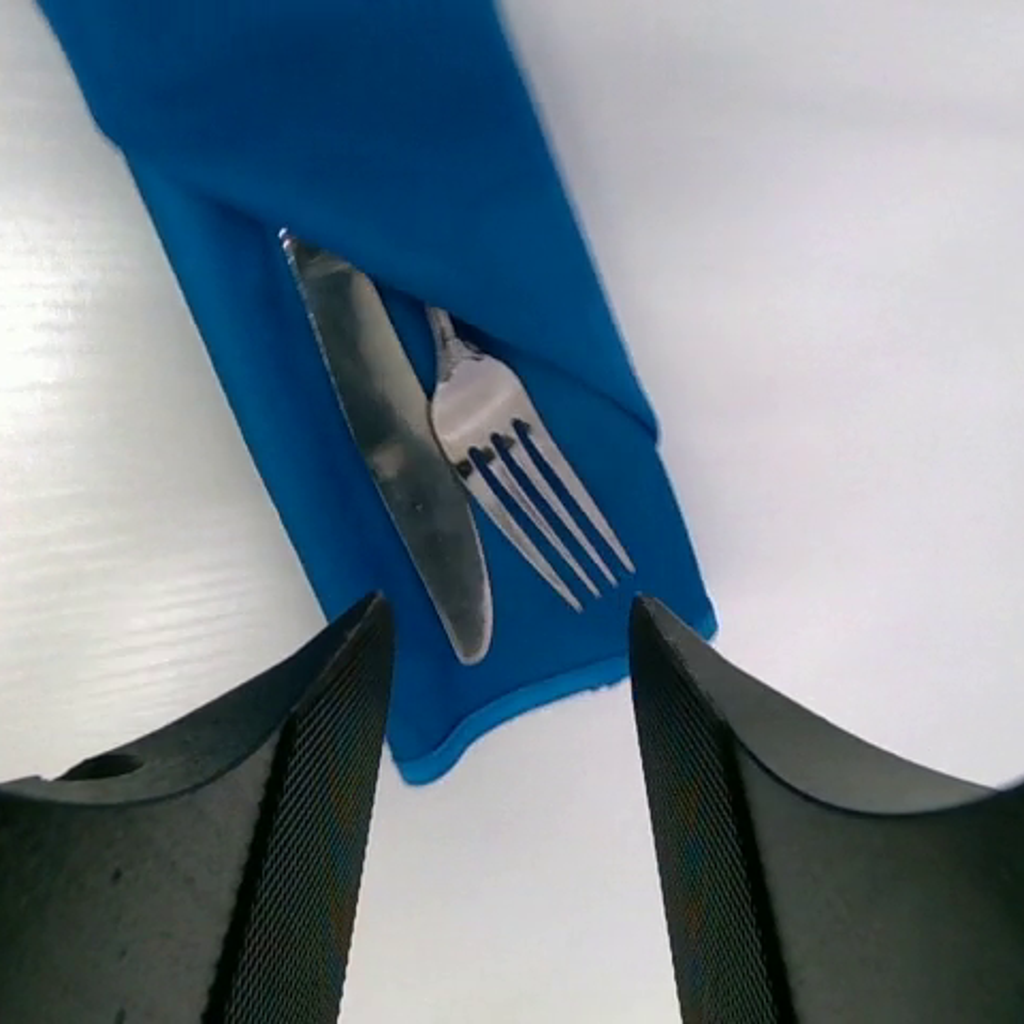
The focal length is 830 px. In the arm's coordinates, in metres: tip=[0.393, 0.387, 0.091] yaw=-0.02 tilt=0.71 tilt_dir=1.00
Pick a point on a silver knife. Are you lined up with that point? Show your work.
Silver knife: pixel (395, 461)
Spot straight below the gripper: (395, 509)
Offset right in the image ~ 0.000 m
Offset up in the image ~ 0.012 m
Image right, in the arm's axes = (cos(yaw), sin(yaw)) = (cos(-0.02), sin(-0.02)) = (1.000, -0.020)
Image up, in the arm's axes = (-sin(yaw), cos(yaw)) = (0.020, 1.000)
Move = offset right * image right + offset up * image up = 0.000 * (1.000, -0.020) + 0.012 * (0.020, 1.000) = (0.000, 0.012) m
Target = tip + move = (0.393, 0.387) + (0.000, 0.012) = (0.393, 0.399) m
Distance to move = sqrt(0.000**2 + 0.012**2) = 0.012 m
Lined up (within 0.02 m)? 0.012 < 0.02, so yes
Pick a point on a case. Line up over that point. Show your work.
Case: pixel (370, 195)
Spot straight below the gripper: (395, 509)
Offset right in the image ~ -0.004 m
Offset up in the image ~ 0.075 m
Image right, in the arm's axes = (cos(yaw), sin(yaw)) = (cos(-0.02), sin(-0.02)) = (1.000, -0.020)
Image up, in the arm's axes = (-sin(yaw), cos(yaw)) = (0.020, 1.000)
Move = offset right * image right + offset up * image up = -0.004 * (1.000, -0.020) + 0.075 * (0.020, 1.000) = (-0.003, 0.075) m
Target = tip + move = (0.393, 0.387) + (-0.003, 0.075) = (0.390, 0.462) m
Distance to move = sqrt((-0.003)**2 + 0.075**2) = 0.075 m
Lined up to begin with (within 0.02 m)? 0.075 >= 0.02, so no
